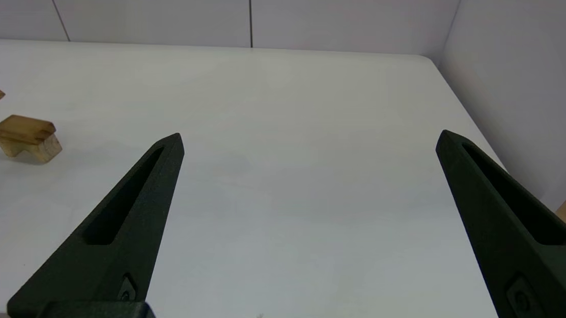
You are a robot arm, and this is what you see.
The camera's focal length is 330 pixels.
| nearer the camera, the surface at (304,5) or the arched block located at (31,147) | the arched block located at (31,147) |
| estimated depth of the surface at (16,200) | 329 millimetres |
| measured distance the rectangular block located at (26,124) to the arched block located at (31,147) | 25 millimetres |
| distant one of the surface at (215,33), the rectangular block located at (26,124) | the surface at (215,33) |
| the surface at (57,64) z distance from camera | 586 millimetres |
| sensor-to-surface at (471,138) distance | 434 millimetres |
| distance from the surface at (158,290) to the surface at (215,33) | 515 millimetres |
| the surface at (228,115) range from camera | 463 millimetres |
